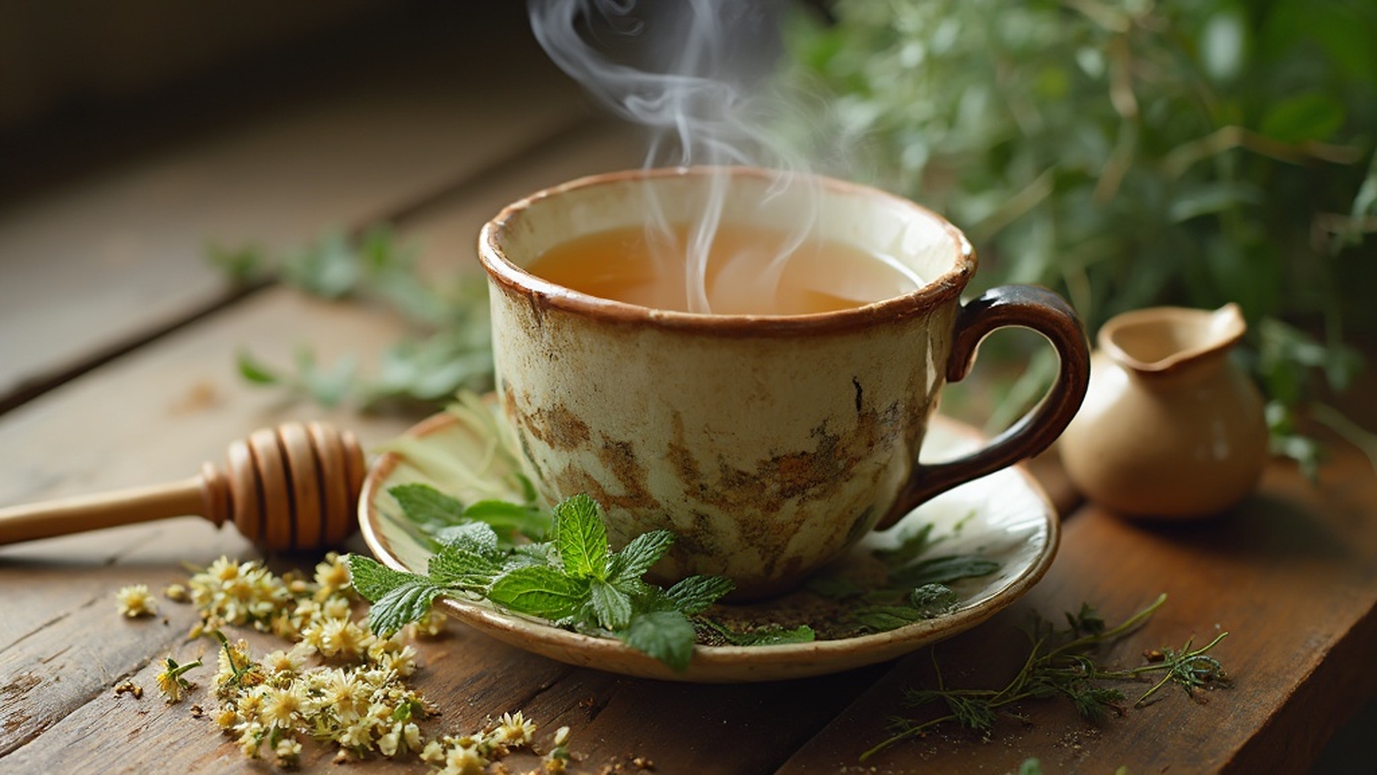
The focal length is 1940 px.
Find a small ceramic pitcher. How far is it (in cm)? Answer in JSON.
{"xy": [1167, 417], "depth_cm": 45.7}
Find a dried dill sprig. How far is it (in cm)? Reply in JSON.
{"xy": [1065, 674], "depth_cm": 39.8}
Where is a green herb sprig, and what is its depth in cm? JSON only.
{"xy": [539, 572], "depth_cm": 38.0}
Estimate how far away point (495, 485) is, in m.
0.448
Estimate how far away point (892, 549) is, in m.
0.431
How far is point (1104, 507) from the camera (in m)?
0.473
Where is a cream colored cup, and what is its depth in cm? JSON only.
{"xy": [751, 384], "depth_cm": 37.3}
